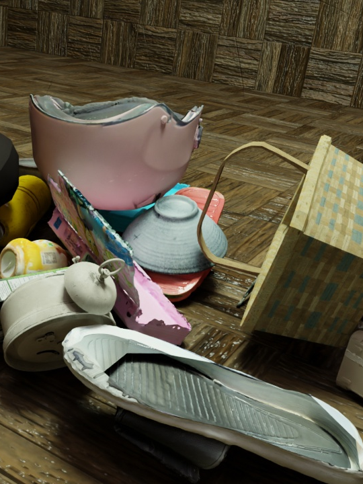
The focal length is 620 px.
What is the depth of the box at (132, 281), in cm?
68.6
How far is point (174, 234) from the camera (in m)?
0.747
